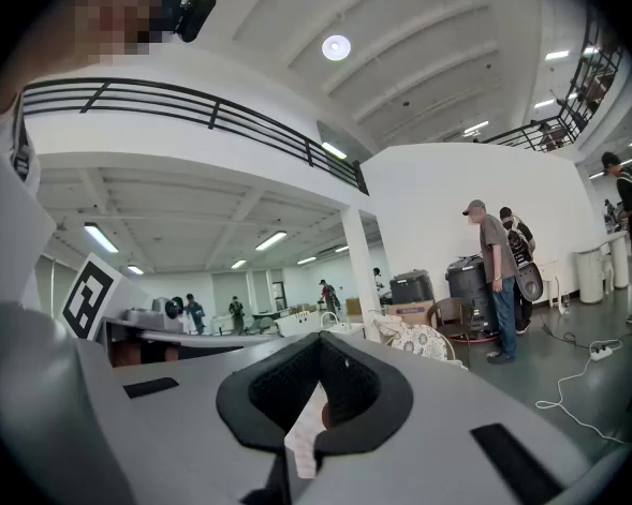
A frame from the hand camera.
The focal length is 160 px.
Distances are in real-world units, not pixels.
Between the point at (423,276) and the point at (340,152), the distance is 5.4 m.
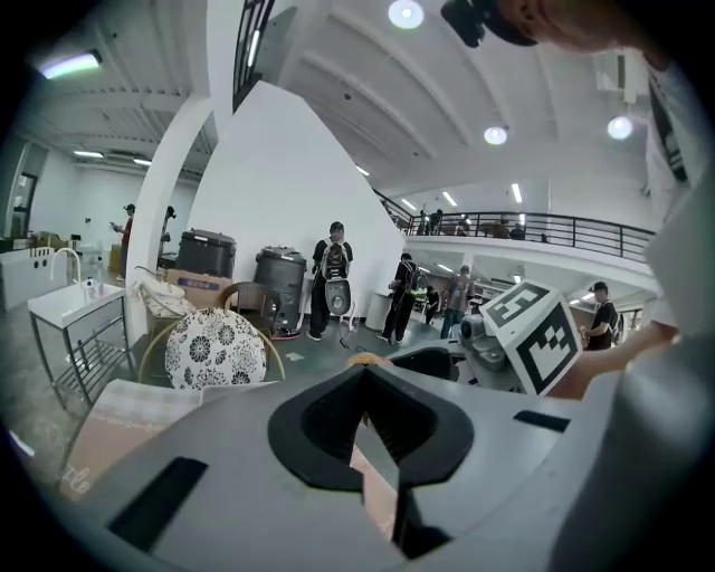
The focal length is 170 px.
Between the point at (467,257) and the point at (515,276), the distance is 2.3 m.
